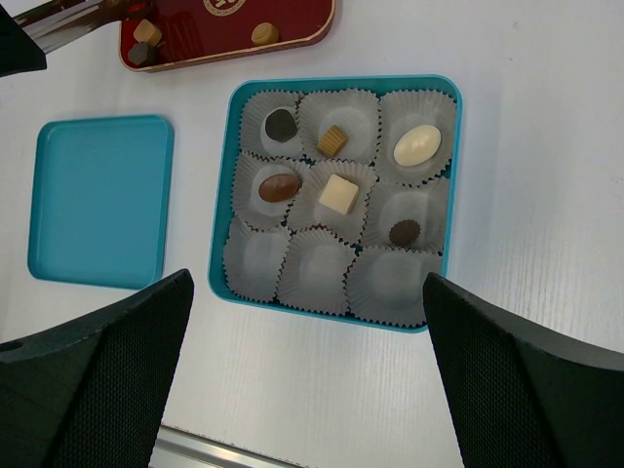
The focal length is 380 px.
**Is the gripper to the left of the teal tray seen at 380,85 in the image?**
Yes.

**Please estimate the fingertips' distance from the red tray seen at 205,31. [cm]**
35.3 centimetres.

**If the gripper moves 8.1 centimetres in the direction it points, is it still short of the teal tray seen at 380,85, or not?**
Yes.

